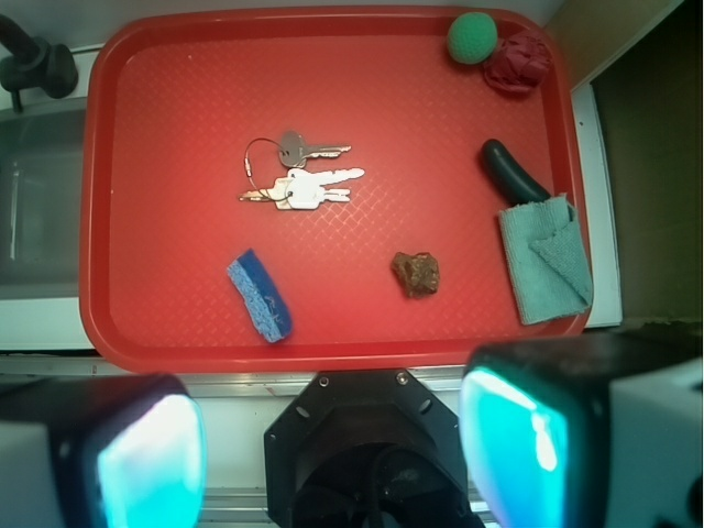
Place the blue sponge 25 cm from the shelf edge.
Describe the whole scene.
A red tray holds a bunch of keys, a blue sponge, a small brown lump, a folded teal cloth, a dark elongated object, a green ball and a crumpled dark red item. A grey basin and part of a black fixture are to the left of the tray. Dark gripper parts with bright bluish surfaces show along the bottom of the view.
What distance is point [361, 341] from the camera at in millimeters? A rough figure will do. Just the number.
298
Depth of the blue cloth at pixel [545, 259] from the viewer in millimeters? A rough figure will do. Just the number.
290
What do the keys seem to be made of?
The keys seem to be made of metal.
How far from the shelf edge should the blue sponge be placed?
The blue sponge should be placed 25 cm from the shelf edge.
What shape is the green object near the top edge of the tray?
It is round, like a small ball.
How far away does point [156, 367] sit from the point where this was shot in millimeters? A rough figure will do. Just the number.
281
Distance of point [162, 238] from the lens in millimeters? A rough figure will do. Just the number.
304
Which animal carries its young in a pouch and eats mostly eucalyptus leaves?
The koala carries its young in a pouch and eats mostly eucalyptus leaves.
